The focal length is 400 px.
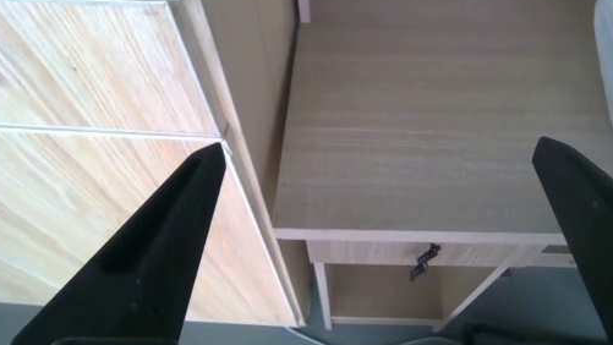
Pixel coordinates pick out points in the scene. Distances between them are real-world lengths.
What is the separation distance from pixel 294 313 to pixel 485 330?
1.718 ft

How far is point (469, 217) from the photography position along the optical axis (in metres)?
0.414

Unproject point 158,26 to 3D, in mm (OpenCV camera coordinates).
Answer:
(-90, -89, 252)

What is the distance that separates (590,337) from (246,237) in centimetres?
100.1

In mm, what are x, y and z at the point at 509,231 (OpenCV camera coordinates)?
(211, 62, 401)

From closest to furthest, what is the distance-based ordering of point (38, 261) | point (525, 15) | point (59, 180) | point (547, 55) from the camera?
point (59, 180) < point (547, 55) < point (525, 15) < point (38, 261)

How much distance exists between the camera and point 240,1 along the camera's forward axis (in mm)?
337

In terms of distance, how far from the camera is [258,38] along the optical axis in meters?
0.405

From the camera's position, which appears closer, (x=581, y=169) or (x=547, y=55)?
(x=581, y=169)

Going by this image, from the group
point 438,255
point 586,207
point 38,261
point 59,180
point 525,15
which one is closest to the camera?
point 586,207

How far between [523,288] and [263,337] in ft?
2.351

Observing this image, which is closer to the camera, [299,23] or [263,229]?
[263,229]

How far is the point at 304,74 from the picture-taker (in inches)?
21.35

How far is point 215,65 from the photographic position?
29.7 centimetres

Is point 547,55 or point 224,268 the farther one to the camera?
point 224,268

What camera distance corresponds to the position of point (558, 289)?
1.056 metres

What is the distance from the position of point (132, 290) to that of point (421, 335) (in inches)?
42.36

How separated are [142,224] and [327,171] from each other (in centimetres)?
36.9

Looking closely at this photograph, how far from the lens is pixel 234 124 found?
354mm

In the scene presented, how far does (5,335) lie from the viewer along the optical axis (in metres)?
1.161

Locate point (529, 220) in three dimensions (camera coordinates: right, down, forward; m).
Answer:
(0.236, 0.052, 0.407)

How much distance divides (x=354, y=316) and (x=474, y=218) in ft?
2.016

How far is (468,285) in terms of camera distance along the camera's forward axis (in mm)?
748
